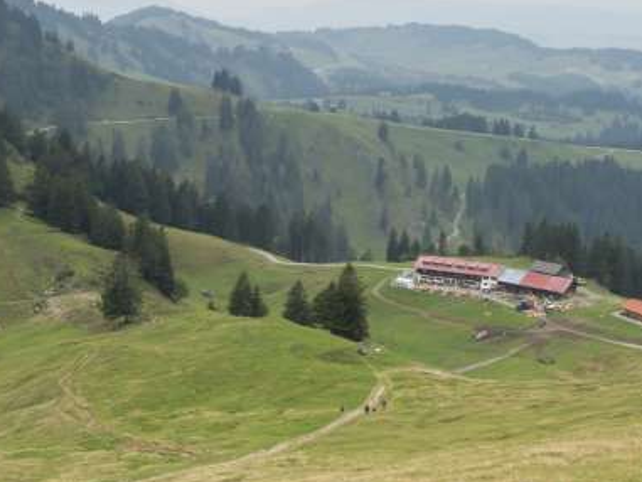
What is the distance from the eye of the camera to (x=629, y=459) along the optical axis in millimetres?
38973

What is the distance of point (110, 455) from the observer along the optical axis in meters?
64.3

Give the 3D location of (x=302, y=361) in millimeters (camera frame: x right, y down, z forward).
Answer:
(-1000, 10874, 82820)

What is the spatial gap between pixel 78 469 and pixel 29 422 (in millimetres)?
17428

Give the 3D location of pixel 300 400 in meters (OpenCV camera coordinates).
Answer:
(-1.00, 12.84, 74.36)

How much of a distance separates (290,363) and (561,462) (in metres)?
43.9

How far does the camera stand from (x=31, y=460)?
64.8 meters

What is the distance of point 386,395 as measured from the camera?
75.0m

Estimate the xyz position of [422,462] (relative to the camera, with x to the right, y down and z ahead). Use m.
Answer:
(5.64, 11.79, 47.68)

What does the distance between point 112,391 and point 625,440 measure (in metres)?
47.9

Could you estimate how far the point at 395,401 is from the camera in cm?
7291

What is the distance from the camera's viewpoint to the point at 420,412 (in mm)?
69143

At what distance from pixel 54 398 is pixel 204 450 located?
22.8 metres

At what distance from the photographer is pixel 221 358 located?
84.2 meters

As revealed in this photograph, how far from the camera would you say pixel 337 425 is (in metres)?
65.9

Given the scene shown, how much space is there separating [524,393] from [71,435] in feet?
113

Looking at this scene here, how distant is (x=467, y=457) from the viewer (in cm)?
4696

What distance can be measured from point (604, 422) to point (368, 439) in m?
15.6
